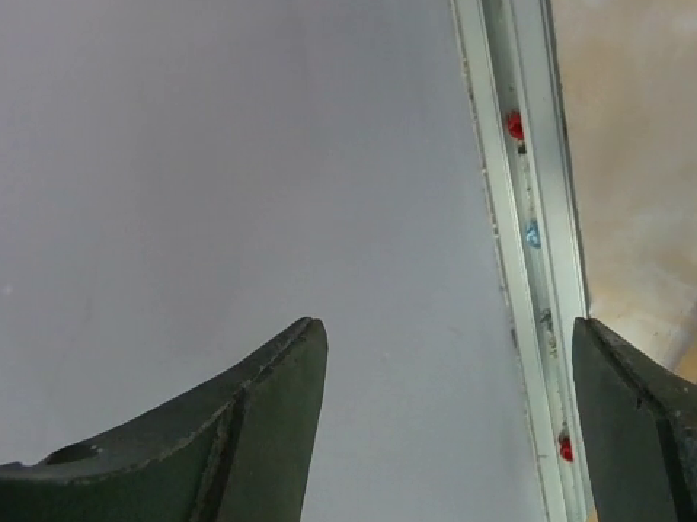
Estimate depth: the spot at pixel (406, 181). About 18.9 cm.
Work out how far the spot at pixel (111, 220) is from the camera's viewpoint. I'd estimate 13.9 cm.
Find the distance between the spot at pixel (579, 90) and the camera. Approximately 13.9 cm.
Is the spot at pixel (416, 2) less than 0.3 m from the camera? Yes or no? yes
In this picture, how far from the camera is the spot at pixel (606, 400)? 11.2 cm from the camera.
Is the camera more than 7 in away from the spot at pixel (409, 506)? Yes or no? yes
